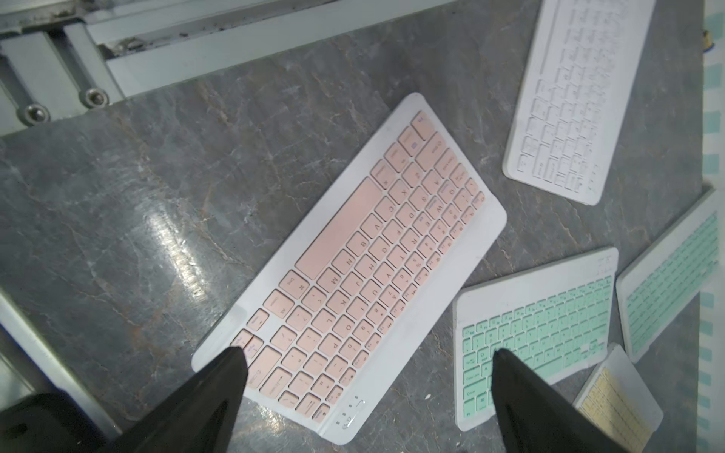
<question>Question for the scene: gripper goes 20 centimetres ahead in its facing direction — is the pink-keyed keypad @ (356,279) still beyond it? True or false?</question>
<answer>False.</answer>
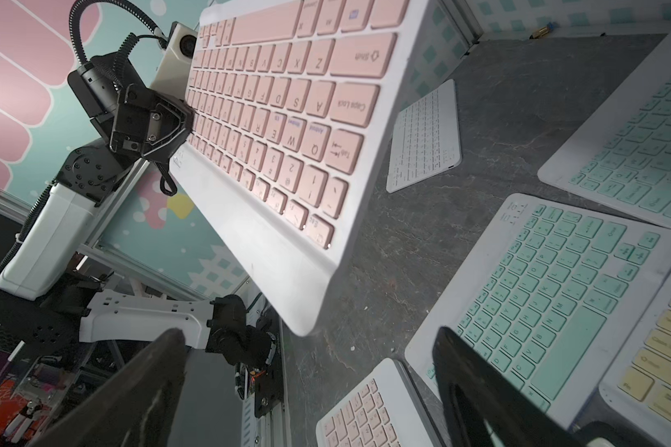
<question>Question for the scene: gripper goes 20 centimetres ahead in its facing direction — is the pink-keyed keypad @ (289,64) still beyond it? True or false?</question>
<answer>False.</answer>
